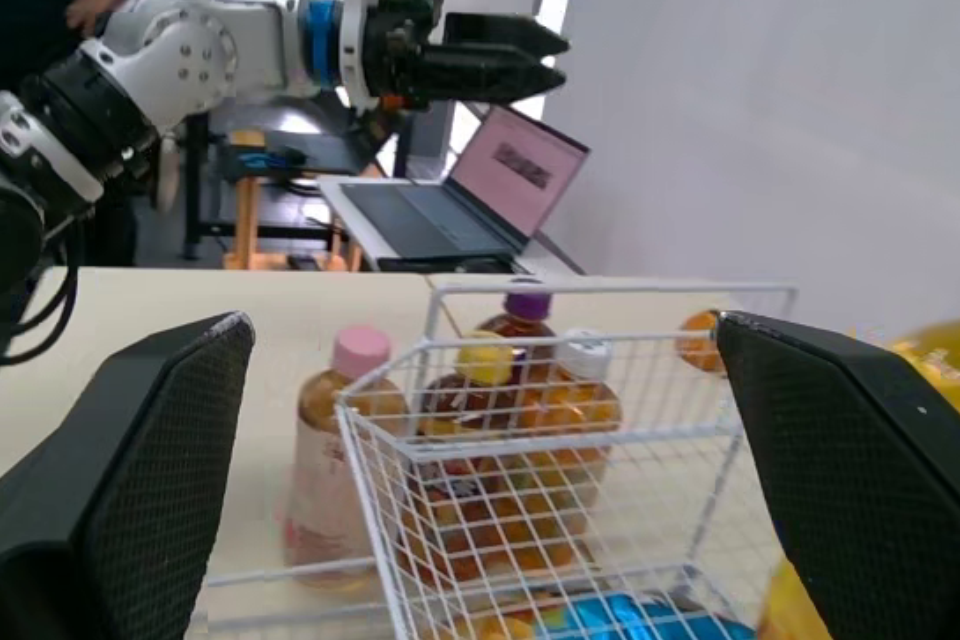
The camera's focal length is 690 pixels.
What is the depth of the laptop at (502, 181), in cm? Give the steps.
Real size ≈ 37.2 cm
Edge pixels: (388, 242), (578, 142)
Apparent size = sqrt((578 - 388)^2 + (242 - 142)^2) = 215 px
Depth = focal length * real size / apparent size = 690 * 37.2 / 215 = 119.4 cm
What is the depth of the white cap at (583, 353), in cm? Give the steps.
Real size ≈ 3.1 cm
Edge pixels: (555, 349), (609, 358)
Apparent size = sqrt((609 - 555)^2 + (358 - 349)^2) = 55 px
Depth = focal length * real size / apparent size = 690 * 3.1 / 55 = 38.9 cm
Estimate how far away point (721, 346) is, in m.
0.103
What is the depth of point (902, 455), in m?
0.064
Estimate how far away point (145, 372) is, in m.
0.072
